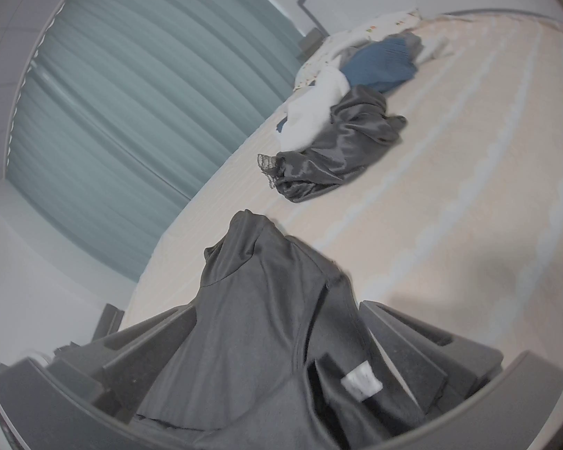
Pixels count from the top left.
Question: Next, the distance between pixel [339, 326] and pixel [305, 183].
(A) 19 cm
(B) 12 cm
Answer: (A)

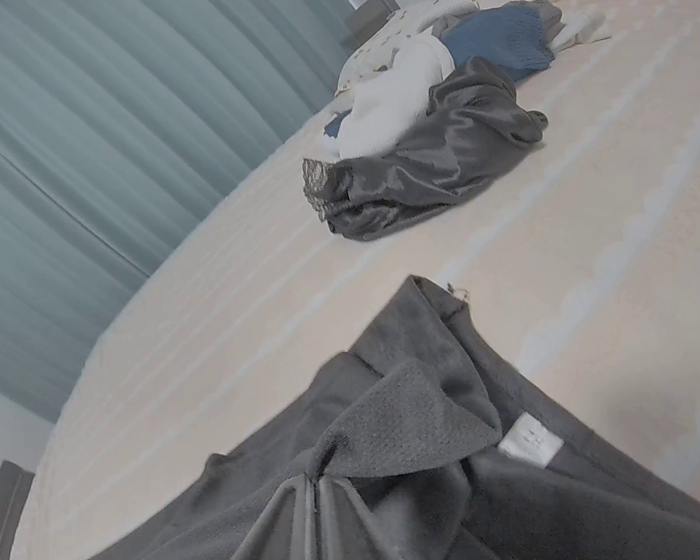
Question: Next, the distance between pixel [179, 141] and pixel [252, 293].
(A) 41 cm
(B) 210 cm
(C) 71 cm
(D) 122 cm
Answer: (D)

